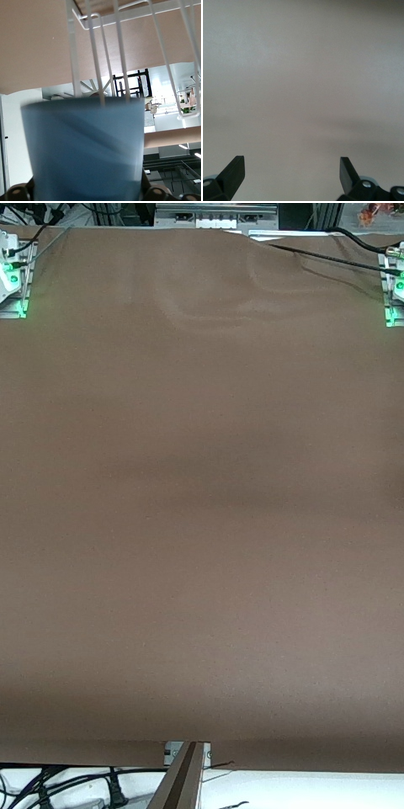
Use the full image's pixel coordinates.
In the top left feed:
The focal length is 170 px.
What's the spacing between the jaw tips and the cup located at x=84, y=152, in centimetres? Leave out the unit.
8.2
